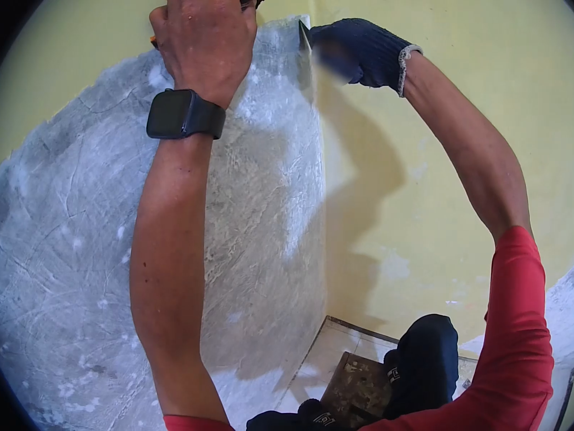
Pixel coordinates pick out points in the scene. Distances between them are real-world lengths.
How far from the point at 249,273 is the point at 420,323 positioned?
360mm

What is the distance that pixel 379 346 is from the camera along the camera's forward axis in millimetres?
1191

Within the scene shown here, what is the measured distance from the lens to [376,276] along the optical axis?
0.790 meters

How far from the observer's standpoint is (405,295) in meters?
0.765

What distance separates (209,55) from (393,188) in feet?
1.635

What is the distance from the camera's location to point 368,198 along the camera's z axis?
0.569 m

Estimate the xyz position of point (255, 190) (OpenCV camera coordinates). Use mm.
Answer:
(-50, -38, 340)

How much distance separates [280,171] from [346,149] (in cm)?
20.5

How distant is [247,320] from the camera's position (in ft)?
1.409

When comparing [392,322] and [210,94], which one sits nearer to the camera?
[210,94]

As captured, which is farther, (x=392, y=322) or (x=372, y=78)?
(x=392, y=322)

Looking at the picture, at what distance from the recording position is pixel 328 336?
1.403 m

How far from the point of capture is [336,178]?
0.584 meters

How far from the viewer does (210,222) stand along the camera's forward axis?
27.3cm

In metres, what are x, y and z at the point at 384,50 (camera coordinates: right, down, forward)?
(0.094, -0.168, 0.160)

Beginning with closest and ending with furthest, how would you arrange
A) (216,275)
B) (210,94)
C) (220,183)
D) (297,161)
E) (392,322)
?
(210,94) < (220,183) < (216,275) < (297,161) < (392,322)

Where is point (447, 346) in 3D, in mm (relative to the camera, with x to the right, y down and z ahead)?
(292, 247, 272)

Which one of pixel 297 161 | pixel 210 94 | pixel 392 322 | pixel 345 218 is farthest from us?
pixel 392 322

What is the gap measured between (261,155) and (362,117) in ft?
0.803

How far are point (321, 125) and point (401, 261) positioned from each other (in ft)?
1.671

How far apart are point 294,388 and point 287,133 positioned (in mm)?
1500

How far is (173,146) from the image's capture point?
0.142 meters

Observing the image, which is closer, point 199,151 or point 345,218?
point 199,151
